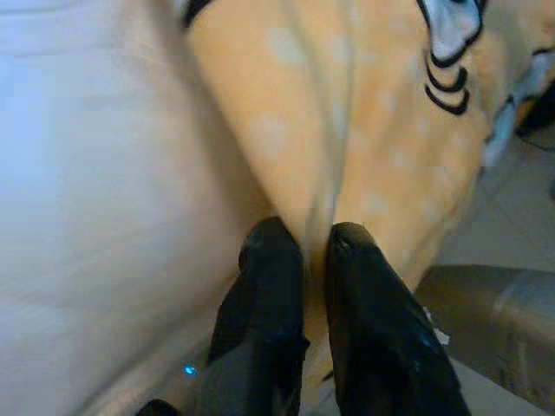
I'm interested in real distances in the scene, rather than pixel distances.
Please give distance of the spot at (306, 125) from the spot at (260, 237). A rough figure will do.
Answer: about 28 mm
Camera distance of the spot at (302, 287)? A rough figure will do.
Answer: about 69 mm
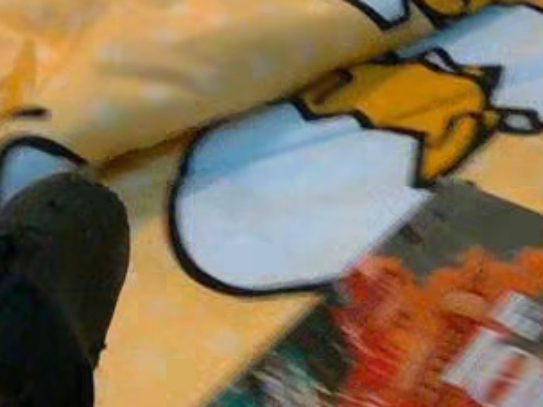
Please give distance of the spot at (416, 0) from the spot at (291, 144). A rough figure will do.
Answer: about 102 mm
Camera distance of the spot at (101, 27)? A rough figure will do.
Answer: about 323 mm
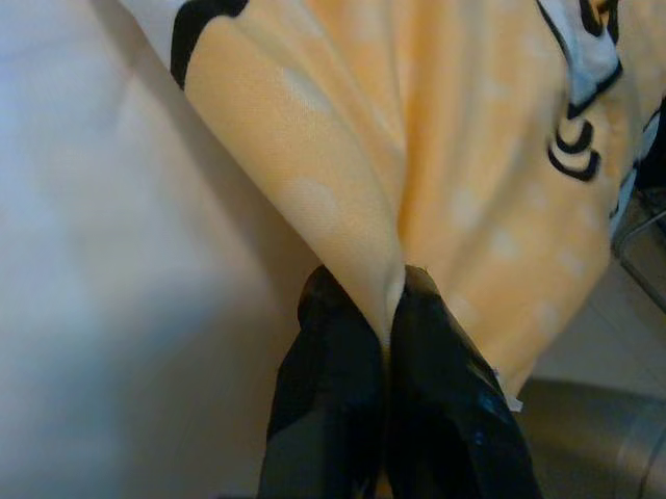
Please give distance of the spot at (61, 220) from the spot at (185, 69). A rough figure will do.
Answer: about 45 mm
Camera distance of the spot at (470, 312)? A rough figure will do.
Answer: about 110 mm
